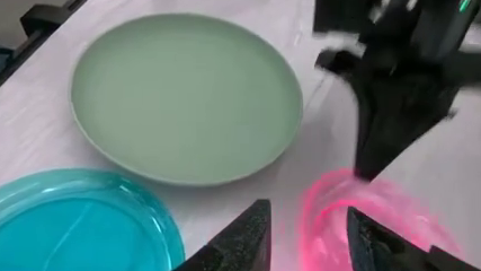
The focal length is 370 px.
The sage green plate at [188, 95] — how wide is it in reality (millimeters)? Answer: 187 mm
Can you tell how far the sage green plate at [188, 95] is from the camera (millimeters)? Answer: 337 mm
